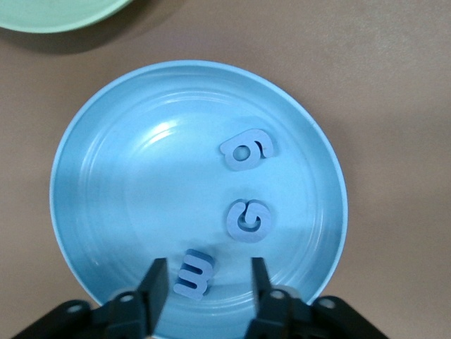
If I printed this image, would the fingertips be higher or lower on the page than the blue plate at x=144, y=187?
lower
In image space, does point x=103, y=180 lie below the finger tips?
no
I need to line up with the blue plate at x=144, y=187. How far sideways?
left: 4.9 centimetres
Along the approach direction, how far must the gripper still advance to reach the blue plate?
4.2 centimetres
